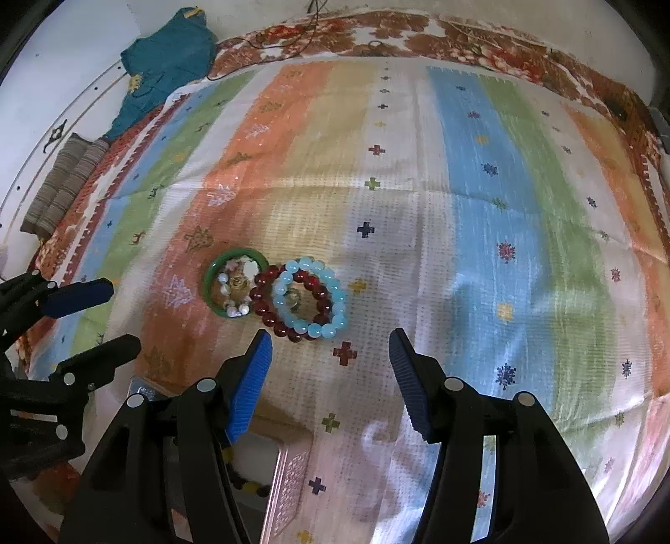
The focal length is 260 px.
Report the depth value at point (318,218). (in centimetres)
Along the camera's viewing axis, point (318,218) is 25.5 centimetres out.
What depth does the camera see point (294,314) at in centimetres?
The camera's distance to point (294,314) comes out to 21.9 centimetres.
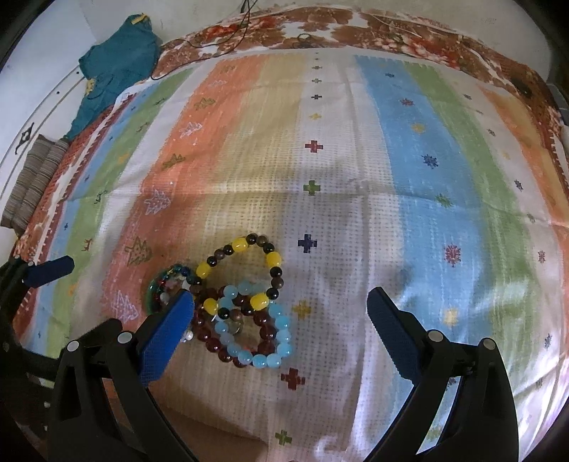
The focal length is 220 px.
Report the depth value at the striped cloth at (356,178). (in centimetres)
Along the camera's viewing axis, the striped cloth at (356,178) is 20.6 centimetres out.
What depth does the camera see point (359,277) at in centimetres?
The camera's distance to point (359,277) comes out to 16.9 centimetres.
